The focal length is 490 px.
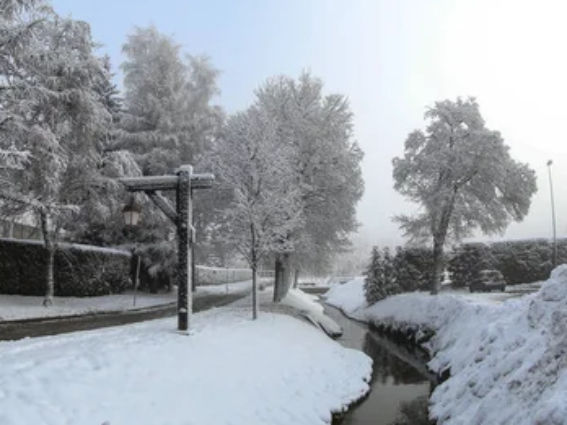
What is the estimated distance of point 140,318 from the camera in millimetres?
17913

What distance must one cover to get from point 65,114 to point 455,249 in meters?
20.9

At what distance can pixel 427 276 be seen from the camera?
26540mm

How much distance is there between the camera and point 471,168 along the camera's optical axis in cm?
2333

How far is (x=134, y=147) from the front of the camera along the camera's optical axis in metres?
26.5

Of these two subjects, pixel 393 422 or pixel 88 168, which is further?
pixel 88 168

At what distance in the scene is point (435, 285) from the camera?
75.7 feet

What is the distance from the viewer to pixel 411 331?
18689 millimetres

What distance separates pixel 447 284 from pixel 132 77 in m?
21.8

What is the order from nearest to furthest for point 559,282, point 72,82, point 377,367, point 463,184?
point 559,282
point 377,367
point 72,82
point 463,184

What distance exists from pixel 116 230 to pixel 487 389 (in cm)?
2227

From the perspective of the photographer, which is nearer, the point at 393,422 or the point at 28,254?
the point at 393,422

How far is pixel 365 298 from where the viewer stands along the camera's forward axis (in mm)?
27753

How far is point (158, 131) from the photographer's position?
2624cm

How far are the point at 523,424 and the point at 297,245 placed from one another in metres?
15.7

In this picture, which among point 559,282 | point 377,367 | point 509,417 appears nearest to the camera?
point 509,417

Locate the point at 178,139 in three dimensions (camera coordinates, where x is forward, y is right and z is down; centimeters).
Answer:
(2637, -570, -397)

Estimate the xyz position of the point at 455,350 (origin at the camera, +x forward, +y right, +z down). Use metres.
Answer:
(12.48, 4.32, 3.49)

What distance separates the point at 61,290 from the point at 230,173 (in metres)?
10.3

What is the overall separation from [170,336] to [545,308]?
7496mm

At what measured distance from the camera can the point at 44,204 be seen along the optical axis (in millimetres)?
17031

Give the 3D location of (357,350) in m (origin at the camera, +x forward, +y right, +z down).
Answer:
(15.72, 2.35, 4.41)

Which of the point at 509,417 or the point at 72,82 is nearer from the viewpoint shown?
the point at 509,417
